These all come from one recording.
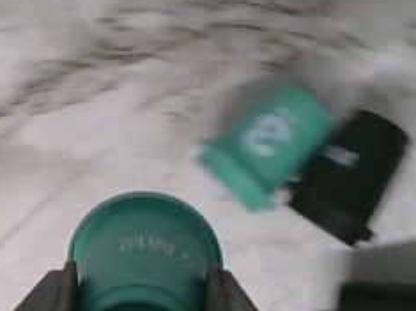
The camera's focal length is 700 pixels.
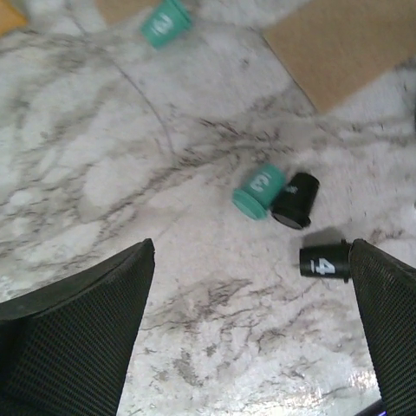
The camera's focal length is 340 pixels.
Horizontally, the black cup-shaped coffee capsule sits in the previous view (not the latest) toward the right.
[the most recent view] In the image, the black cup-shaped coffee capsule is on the right.
